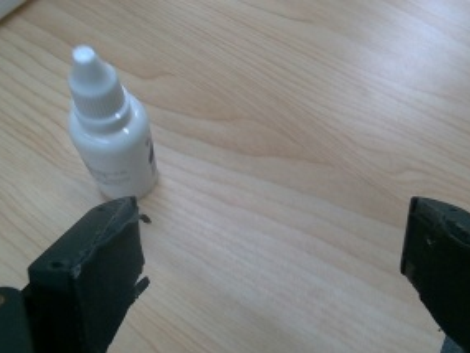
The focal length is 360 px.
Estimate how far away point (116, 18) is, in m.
0.225
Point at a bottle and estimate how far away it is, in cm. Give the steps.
Location: (111, 127)
Opposite edges: (72, 142), (141, 104)
Apparent size = √((141 − 72)² + (142 − 104)²) = 79 px
True size ≈ 3.0 cm
Depth = focal length × true size / apparent size = 360 × 3.0 / 79 = 13.7 cm
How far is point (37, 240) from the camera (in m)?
0.165
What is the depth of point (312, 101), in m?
0.218
